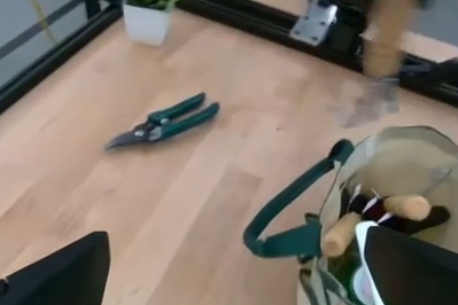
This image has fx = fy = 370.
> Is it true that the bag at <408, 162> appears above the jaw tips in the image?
Yes.
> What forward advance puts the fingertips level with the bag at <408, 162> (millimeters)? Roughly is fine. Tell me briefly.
Something like 232 mm.
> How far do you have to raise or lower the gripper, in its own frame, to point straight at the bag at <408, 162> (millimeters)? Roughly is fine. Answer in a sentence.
For the arm to point straight at the bag at <408, 162>, its up/down shift in the end effector's frame is 49 mm down.
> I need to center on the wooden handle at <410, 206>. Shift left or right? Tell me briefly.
From what I can see, right.
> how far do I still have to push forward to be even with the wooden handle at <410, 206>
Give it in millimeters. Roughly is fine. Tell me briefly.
Still 185 mm.
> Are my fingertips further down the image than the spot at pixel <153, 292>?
No.
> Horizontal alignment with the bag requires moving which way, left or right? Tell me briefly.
Right, that's it.
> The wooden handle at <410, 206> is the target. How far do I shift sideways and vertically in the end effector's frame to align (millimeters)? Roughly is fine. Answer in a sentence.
The gripper should go 165 mm to the right and 74 mm down.
